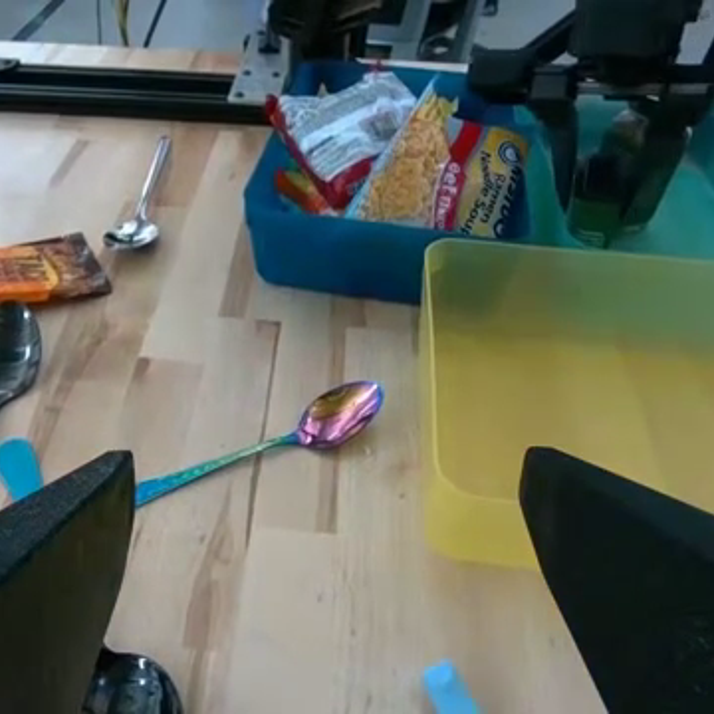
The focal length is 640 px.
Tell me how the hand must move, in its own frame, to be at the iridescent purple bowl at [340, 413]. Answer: right by 27 mm, down by 95 mm, forward by 234 mm
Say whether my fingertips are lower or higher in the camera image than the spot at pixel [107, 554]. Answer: higher
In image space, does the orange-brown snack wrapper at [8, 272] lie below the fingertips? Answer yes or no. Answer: no
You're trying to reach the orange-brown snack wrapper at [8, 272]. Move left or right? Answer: left
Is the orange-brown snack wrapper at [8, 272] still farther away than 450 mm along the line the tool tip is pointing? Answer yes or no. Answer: no
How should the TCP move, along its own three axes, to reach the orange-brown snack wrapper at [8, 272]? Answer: left by 193 mm, down by 37 mm, forward by 340 mm
